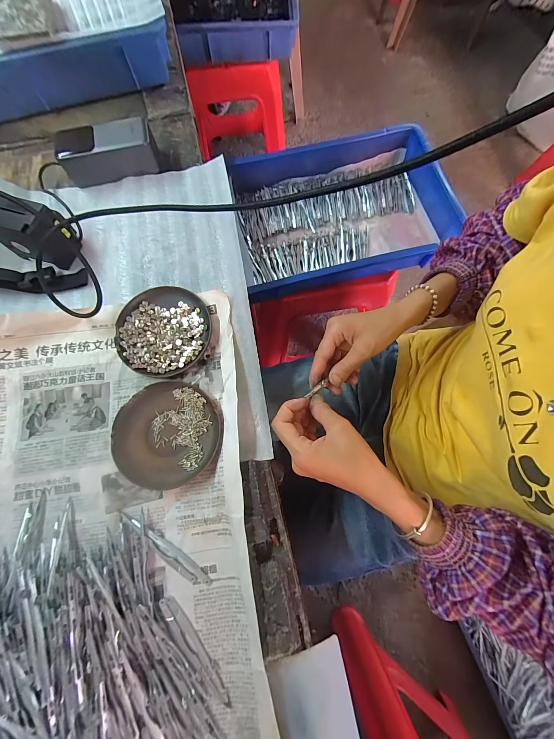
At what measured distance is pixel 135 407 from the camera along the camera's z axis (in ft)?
1.118

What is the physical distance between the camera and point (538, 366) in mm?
234

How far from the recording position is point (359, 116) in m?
1.283

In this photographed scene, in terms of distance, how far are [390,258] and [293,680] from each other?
22.48 inches

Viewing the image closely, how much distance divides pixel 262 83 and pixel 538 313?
2.932 ft

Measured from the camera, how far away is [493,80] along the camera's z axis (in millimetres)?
1411

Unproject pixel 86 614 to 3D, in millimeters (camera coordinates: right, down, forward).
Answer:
(-178, 228, 273)

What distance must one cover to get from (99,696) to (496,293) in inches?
20.09

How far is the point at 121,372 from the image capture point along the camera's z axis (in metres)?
0.363

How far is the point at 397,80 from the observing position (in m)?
1.359

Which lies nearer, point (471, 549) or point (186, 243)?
point (471, 549)

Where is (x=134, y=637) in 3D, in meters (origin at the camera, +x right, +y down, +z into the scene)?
(-0.136, 0.255, 0.280)

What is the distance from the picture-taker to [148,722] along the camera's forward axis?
26.6 cm

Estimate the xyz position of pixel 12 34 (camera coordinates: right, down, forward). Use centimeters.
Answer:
(-34.4, -43.5, 38.1)

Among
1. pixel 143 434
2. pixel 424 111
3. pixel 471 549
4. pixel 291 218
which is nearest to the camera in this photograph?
pixel 471 549

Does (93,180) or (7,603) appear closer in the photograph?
(7,603)

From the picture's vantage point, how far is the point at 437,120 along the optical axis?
1.311 meters

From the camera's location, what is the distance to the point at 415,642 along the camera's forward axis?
790mm

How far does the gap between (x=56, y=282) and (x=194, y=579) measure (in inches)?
15.61

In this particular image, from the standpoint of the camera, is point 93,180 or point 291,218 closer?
point 93,180

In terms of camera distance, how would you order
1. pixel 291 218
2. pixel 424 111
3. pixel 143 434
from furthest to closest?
pixel 424 111 > pixel 291 218 > pixel 143 434

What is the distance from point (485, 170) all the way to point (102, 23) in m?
1.401

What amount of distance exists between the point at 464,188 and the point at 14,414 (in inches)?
62.93
